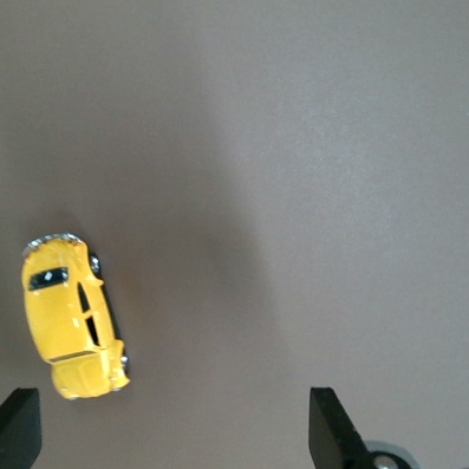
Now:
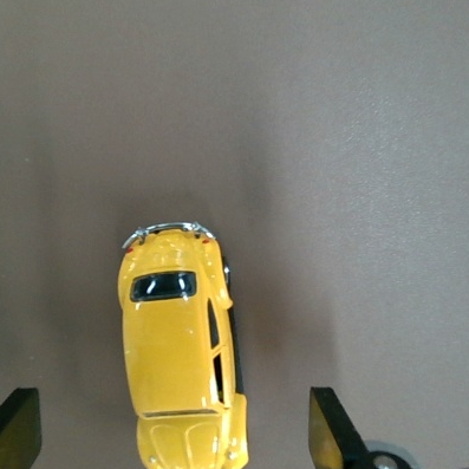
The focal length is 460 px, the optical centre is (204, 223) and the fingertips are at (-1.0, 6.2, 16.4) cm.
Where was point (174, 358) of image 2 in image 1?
[61, 323]
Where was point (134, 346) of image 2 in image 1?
[36, 320]
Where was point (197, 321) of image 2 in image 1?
[72, 298]
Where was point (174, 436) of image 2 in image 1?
[73, 372]
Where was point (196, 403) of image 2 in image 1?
[79, 348]
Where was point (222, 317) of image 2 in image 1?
[92, 291]
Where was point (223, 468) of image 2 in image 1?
[111, 387]
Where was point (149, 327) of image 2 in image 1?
[43, 306]
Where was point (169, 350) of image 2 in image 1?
[57, 318]
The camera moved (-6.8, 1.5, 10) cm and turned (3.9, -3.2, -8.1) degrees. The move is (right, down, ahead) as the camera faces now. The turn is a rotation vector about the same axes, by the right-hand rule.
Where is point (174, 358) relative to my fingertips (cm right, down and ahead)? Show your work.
Same point in image 1: (61, 323)
Lens distortion: small
With the camera's turn undone = (61, 323) rotated by (-3.9, 3.2, 8.1) degrees = (72, 335)
Parallax in x = 72 - 174 = -102 px
Pixels from centre = 72 - 204 = -132 px
Depth = (focal length * move right - pixels from centre * move ahead) / parallax = (460 * (-6.8) - (-132) * 10) / (-102) = (-3128 - (-1320)) / (-102) = -1808 / (-102) = 17.7 cm
Right of the camera = (x - centre x) * depth / focal length = (174 - 204) * 17.7 / 460 = -1.2 cm
Down from the camera = (y - centre y) * depth / focal length = (358 - 223) * 17.7 / 460 = 5.2 cm
From the fingertips = (right, down, depth) - fingertips = (-1.2, 5.2, 17.7) - (-1.0, 6.2, 16.4) = (-0.2, -1.0, 1.3) cm
Is that point where the fingertips would close? maybe
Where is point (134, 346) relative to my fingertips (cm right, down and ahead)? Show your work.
Same point in image 1: (36, 320)
Lens distortion: small
With the camera's turn undone = (36, 320) rotated by (-3.9, 3.2, 8.1) degrees = (48, 328)
Parallax in x = 48 - 134 = -86 px
Pixels from centre = 48 - 204 = -156 px
Depth = (focal length * move right - pixels from centre * move ahead) / parallax = (460 * (-6.8) - (-156) * 10) / (-86) = (-3128 - (-1560)) / (-86) = -1568 / (-86) = 18.2 cm
Right of the camera = (x - centre x) * depth / focal length = (134 - 204) * 18.2 / 460 = -2.8 cm
Down from the camera = (y - centre y) * depth / focal length = (346 - 223) * 18.2 / 460 = 4.9 cm
From the fingertips = (right, down, depth) - fingertips = (-2.8, 4.9, 18.2) - (-1.0, 6.2, 16.4) = (-1.8, -1.3, 1.8) cm
Is that point where the fingertips would close? no
